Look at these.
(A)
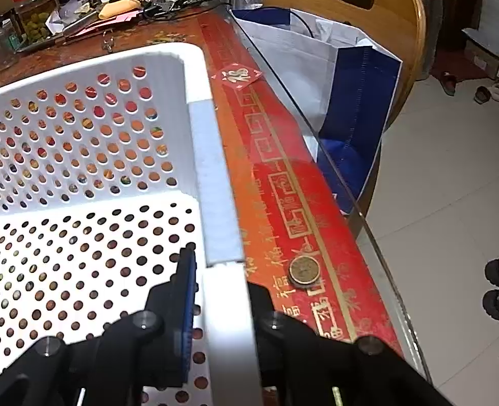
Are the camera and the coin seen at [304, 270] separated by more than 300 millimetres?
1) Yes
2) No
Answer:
2
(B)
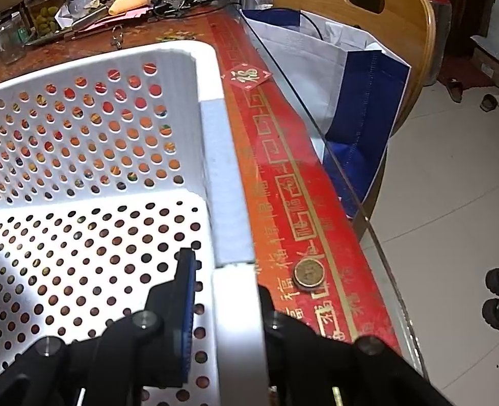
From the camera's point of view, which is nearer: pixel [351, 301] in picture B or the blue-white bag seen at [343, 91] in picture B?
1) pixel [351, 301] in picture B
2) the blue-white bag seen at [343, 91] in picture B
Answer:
1
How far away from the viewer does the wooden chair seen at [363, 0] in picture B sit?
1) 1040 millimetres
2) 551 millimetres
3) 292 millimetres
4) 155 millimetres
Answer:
2
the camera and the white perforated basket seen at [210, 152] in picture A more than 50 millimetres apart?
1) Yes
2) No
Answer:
1
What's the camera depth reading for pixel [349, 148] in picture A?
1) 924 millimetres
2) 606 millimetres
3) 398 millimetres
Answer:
2
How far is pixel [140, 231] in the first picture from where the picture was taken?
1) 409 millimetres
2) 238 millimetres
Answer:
2
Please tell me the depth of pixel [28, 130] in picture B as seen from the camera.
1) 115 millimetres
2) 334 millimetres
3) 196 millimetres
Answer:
3
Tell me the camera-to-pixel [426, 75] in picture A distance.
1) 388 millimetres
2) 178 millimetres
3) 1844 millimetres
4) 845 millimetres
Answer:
3
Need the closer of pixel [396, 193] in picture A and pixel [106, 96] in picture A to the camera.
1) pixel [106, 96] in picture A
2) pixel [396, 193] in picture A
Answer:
1
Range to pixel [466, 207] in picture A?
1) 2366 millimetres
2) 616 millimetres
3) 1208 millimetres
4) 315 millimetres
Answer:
3
